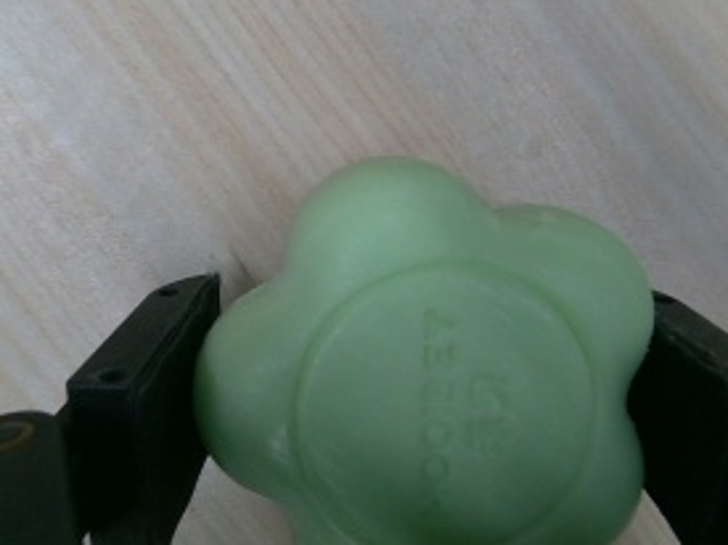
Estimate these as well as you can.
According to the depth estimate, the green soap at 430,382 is 69 millimetres from the camera.
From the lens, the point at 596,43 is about 104 millimetres away.
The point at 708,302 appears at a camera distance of 110 millimetres.
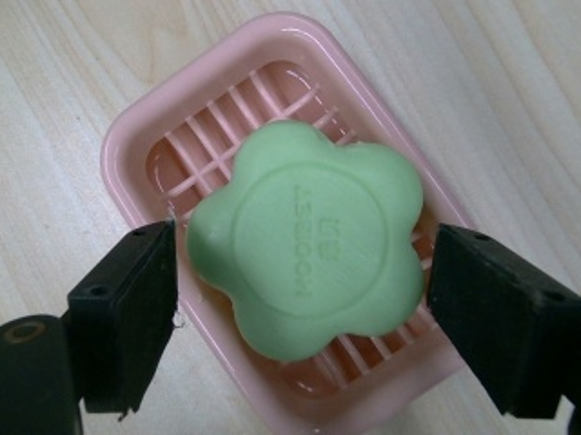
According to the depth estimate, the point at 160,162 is 129 millimetres from the camera.
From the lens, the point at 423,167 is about 119 millimetres away.
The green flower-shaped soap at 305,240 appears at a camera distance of 99 millimetres.
